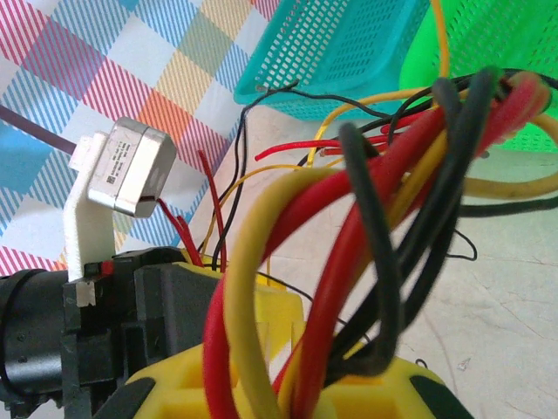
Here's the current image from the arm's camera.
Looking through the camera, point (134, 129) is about 160 mm away.
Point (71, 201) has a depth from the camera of 154 mm.
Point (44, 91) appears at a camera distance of 527 mm.
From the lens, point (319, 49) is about 539 mm away.
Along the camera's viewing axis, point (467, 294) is 268 mm out.
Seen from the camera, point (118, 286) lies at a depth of 151 mm.
